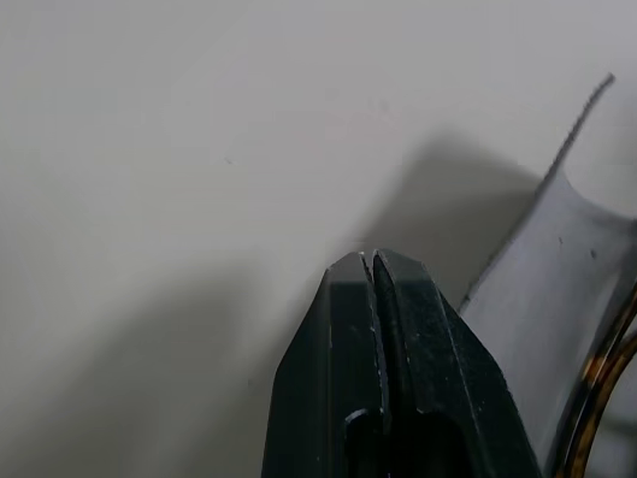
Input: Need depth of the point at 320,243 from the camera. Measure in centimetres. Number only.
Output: 14.6
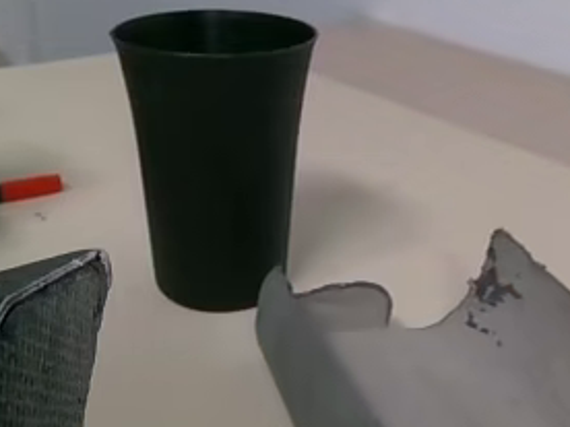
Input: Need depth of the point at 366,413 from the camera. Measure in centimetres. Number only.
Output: 23.9
